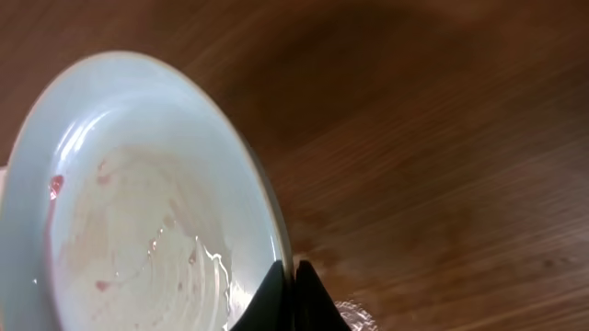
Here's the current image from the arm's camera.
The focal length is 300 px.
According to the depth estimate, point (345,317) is 0.23 meters from the camera.
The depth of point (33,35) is 0.27 meters.
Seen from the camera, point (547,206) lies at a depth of 0.18 meters.
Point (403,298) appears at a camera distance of 0.21 meters.
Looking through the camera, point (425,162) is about 0.20 meters away.
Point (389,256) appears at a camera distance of 0.21 meters.
